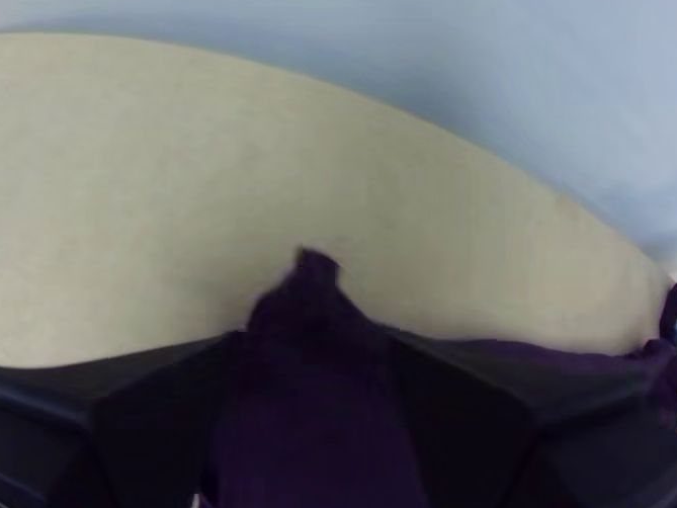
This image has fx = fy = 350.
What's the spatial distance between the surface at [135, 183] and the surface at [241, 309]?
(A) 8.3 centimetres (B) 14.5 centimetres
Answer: (A) 8.3 centimetres
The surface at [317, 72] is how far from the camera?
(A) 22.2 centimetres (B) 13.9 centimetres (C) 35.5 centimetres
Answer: (A) 22.2 centimetres
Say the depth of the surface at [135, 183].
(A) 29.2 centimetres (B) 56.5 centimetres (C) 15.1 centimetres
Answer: (C) 15.1 centimetres
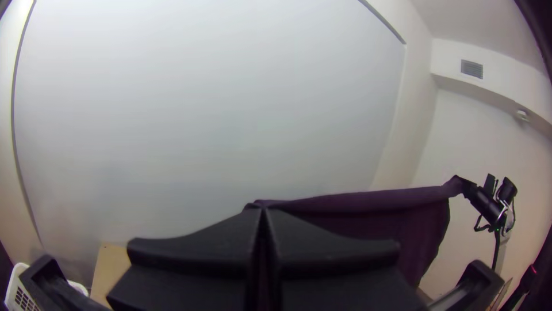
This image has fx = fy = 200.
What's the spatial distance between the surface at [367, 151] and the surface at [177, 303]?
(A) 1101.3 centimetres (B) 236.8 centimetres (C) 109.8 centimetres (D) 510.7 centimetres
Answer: (C) 109.8 centimetres
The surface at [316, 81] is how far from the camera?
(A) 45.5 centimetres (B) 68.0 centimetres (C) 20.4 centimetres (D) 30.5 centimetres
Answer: (B) 68.0 centimetres
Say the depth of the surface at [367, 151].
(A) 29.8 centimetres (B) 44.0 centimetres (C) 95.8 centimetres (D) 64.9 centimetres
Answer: (C) 95.8 centimetres
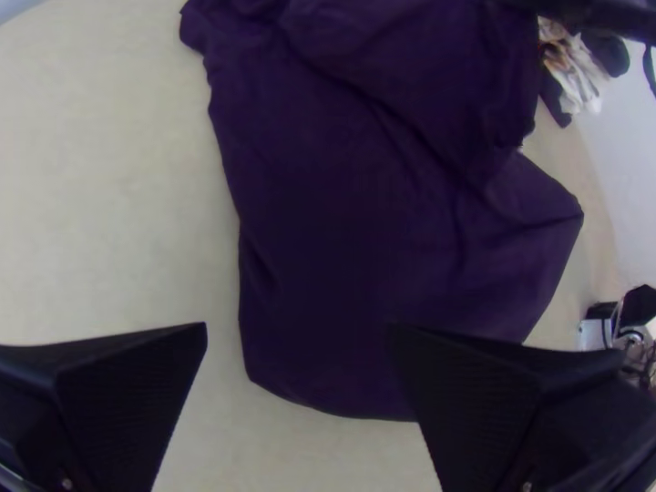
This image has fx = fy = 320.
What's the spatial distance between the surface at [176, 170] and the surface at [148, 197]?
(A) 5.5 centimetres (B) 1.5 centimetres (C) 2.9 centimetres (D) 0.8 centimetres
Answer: (C) 2.9 centimetres
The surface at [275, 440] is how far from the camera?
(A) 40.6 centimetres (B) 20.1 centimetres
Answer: (B) 20.1 centimetres
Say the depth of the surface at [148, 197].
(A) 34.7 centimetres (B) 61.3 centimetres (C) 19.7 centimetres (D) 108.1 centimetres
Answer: (C) 19.7 centimetres
